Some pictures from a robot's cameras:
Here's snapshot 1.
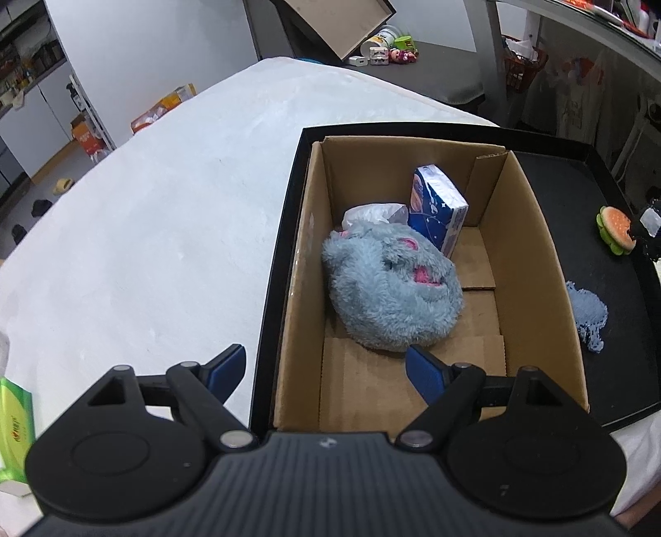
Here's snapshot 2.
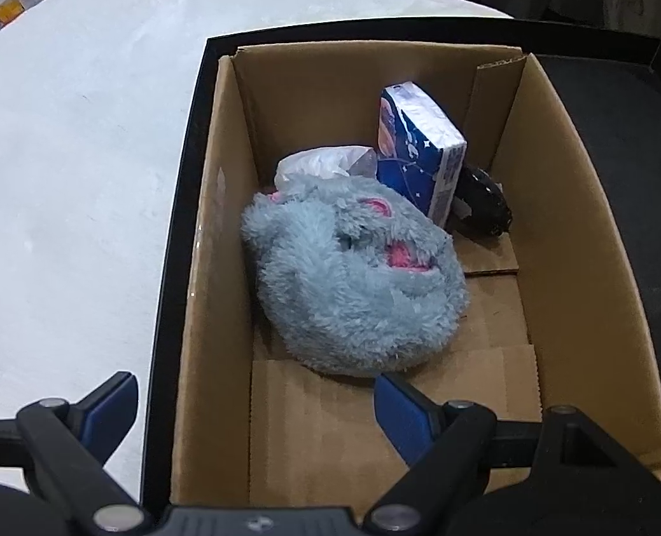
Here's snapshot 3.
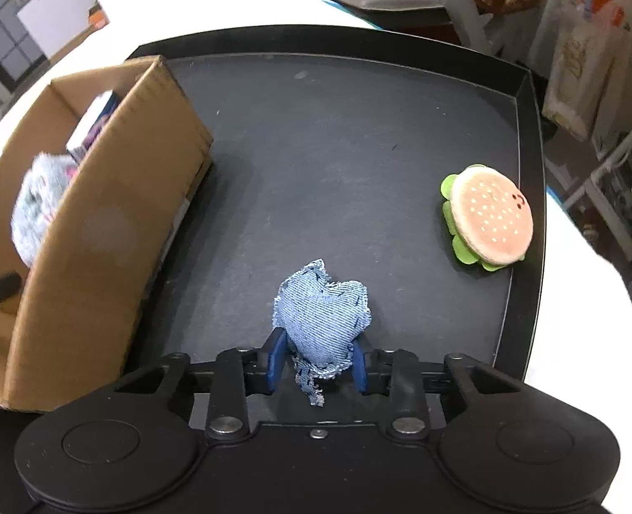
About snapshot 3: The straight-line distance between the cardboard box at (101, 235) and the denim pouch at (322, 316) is 0.117 meters.
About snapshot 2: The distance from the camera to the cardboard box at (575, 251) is 0.185 meters.
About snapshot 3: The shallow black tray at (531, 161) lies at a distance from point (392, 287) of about 0.134 meters.
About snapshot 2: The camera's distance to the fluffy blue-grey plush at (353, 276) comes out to 0.181 meters.
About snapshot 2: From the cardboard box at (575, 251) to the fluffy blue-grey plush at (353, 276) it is 0.099 meters.
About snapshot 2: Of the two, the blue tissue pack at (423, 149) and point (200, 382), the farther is the blue tissue pack at (423, 149).
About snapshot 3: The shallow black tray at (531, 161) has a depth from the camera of 0.168 meters.
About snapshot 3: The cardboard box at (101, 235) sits 0.129 meters from the camera.
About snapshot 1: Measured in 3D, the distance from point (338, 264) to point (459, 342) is 0.110 meters.
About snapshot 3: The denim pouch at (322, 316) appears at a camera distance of 0.127 meters.
